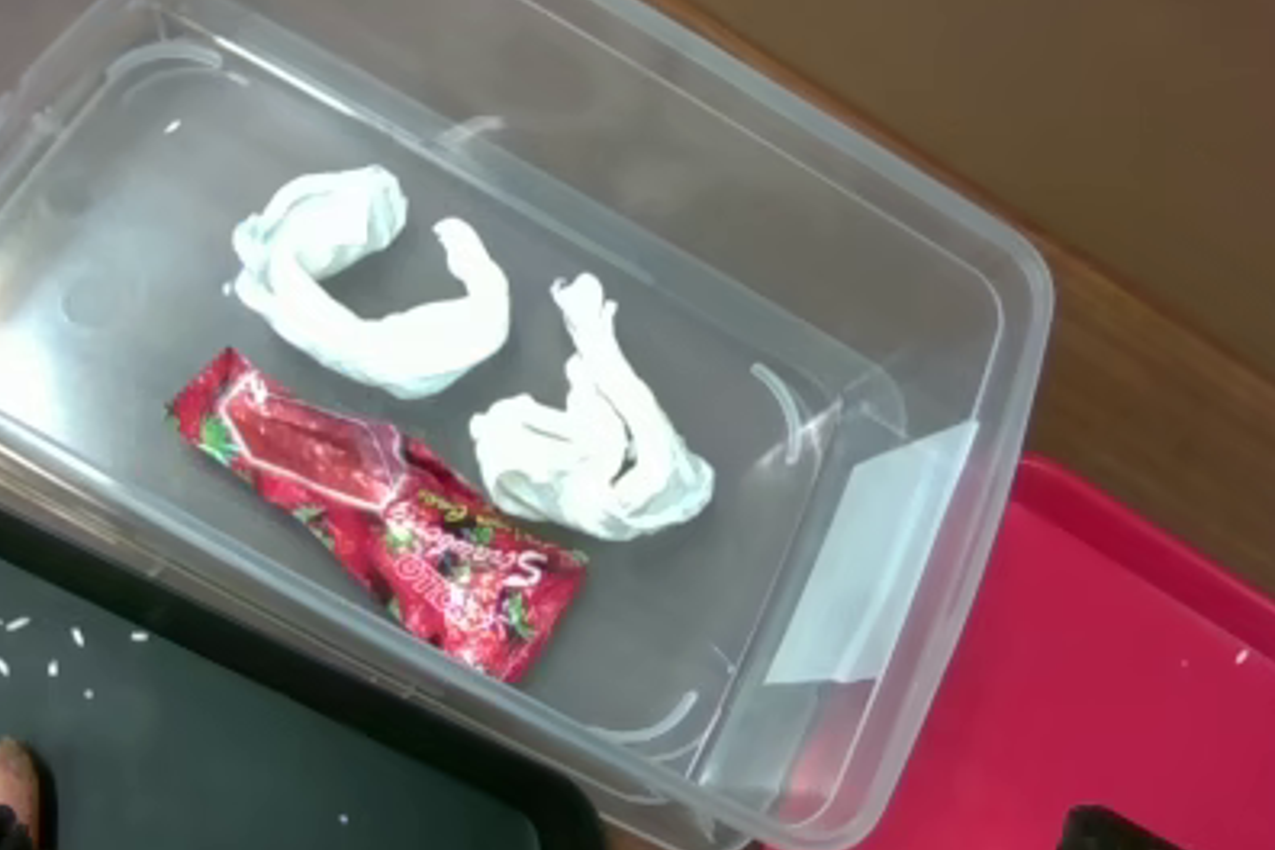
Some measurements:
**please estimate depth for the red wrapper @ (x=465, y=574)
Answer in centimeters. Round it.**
about 32cm

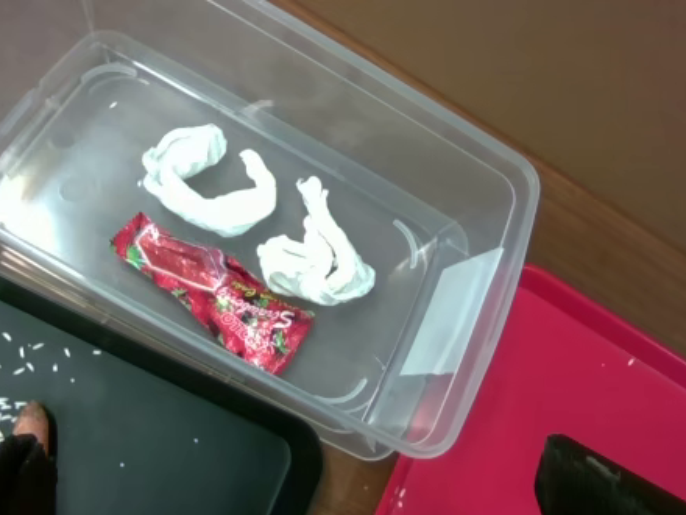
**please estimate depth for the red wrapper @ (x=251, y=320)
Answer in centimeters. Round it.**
about 32cm

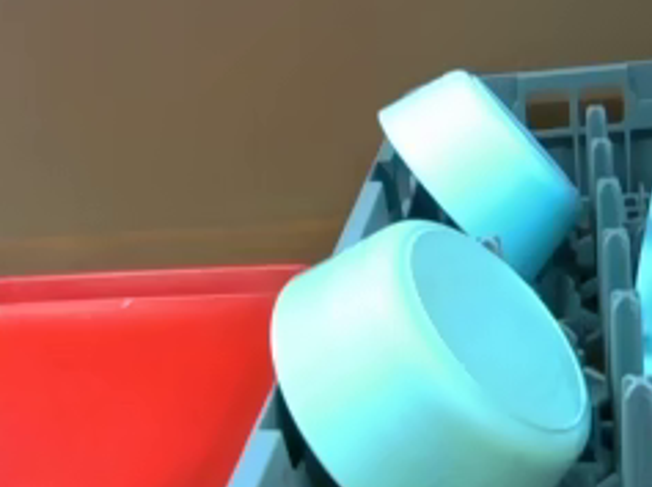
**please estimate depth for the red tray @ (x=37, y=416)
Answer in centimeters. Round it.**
about 47cm

